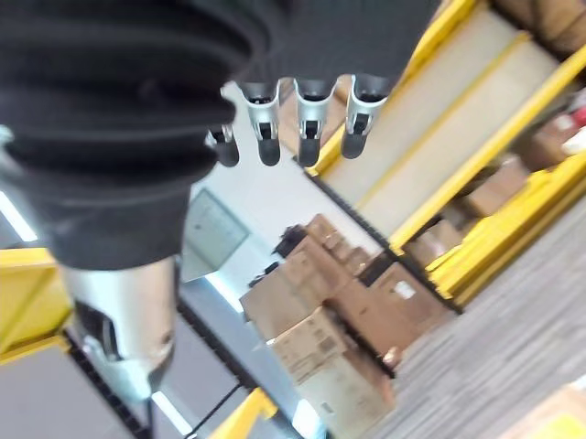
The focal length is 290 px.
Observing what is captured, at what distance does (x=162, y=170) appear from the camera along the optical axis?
0.204 ft

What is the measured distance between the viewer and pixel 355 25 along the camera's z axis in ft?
0.24

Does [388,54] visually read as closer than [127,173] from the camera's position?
No

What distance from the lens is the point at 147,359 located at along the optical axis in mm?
140

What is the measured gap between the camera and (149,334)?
0.13 m

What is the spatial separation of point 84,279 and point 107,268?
1.1cm

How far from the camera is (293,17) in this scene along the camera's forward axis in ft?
0.22

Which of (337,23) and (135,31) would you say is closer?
(135,31)

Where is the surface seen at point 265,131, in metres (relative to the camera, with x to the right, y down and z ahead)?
(-0.009, -0.064, 0.181)

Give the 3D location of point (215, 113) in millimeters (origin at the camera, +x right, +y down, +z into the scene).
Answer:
(-14, -26, 63)

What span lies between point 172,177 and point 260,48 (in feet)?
0.11

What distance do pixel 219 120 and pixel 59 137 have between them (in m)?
0.03

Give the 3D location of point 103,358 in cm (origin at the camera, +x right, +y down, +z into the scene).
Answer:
(-8.0, 5.8, 13.3)

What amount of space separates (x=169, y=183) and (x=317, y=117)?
0.14 meters

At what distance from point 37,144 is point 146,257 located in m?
0.05

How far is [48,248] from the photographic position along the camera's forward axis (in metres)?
0.09

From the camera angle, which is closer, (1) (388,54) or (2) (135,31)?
(2) (135,31)

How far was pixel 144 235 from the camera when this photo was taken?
0.09 metres

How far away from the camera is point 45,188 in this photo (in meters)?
0.06

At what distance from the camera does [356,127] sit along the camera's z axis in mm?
167

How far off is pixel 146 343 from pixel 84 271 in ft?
0.17
